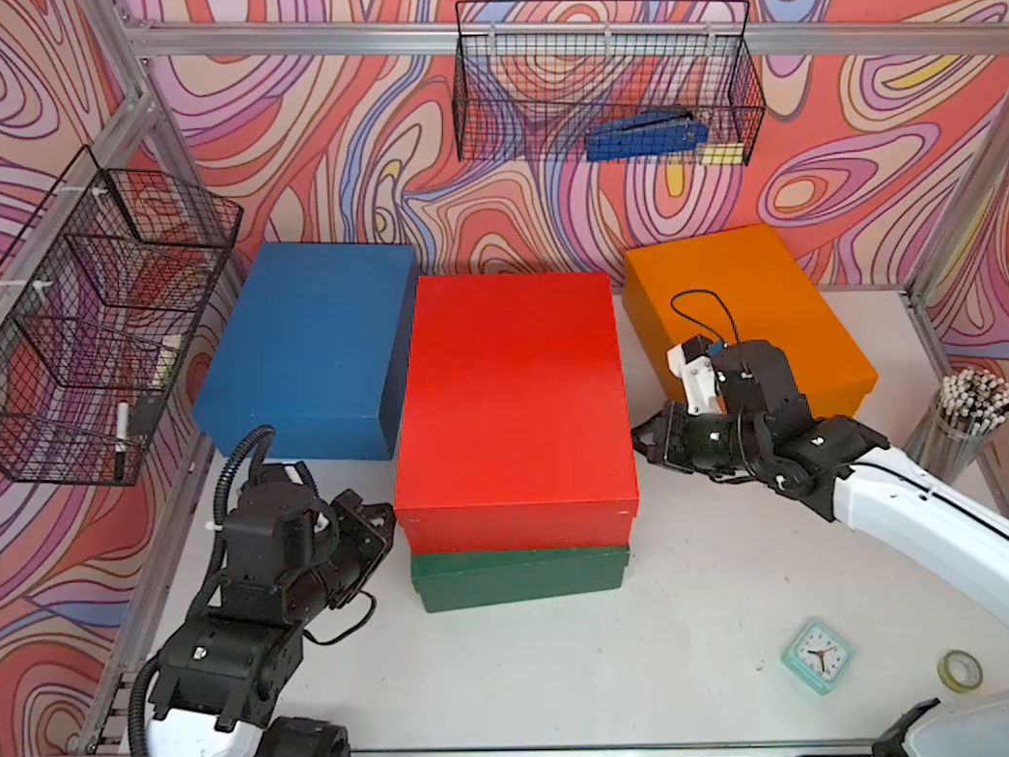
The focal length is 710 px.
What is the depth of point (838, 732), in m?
0.815
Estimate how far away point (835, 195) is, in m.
1.130
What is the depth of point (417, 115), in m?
1.013
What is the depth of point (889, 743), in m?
0.663
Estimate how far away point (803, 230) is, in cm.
117.2
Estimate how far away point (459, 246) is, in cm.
120.0
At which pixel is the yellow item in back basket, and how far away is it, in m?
(713, 154), 0.857 m
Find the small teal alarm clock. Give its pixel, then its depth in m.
(814, 655), 0.824 m
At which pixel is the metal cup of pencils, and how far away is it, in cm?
(971, 404), 85.5 cm
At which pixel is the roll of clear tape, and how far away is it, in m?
(961, 671), 0.836 m
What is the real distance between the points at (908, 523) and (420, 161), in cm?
83.1
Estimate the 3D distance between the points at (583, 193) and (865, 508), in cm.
71.7
